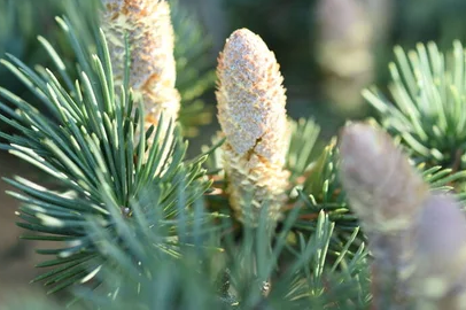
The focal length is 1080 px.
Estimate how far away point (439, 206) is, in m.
0.170
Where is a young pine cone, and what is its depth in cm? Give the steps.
Pixel: (253, 125)
Edges: (243, 29), (257, 217)
Apparent size = √((257 − 243)² + (217 − 29)²) = 189 px
True size ≈ 3.7 cm
Distance from the camera = focal length × true size ÷ apparent size = 1080 × 3.7 ÷ 189 = 21.1 cm
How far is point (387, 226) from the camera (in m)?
0.182
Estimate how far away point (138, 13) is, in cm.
21.3
